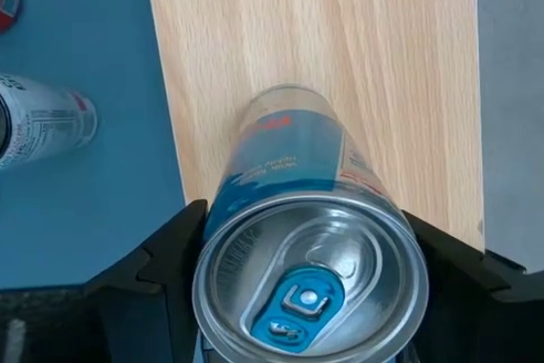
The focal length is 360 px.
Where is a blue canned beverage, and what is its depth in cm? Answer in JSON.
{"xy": [312, 280], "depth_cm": 7.6}
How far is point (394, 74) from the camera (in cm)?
22.7
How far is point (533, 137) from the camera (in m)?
1.369
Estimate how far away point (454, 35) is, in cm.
23.1
